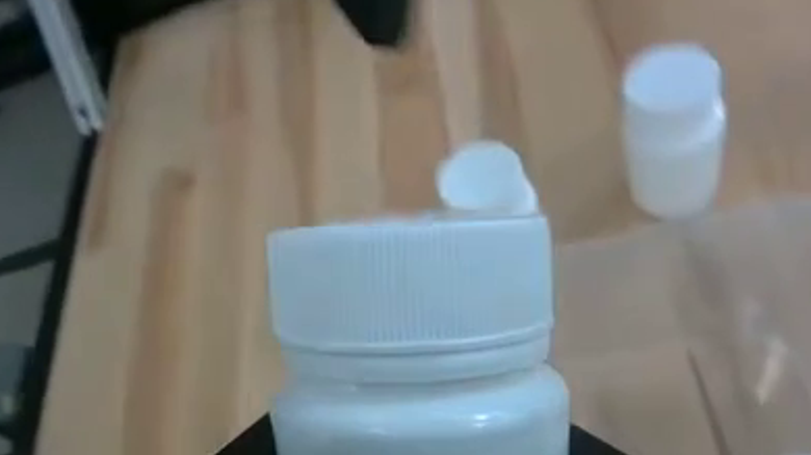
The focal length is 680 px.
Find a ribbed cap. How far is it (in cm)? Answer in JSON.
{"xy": [431, 283], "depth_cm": 6.6}
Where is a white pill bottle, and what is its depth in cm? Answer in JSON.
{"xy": [421, 404], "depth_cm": 6.8}
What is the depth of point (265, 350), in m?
0.376
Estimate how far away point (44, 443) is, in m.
0.407
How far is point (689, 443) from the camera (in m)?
0.271
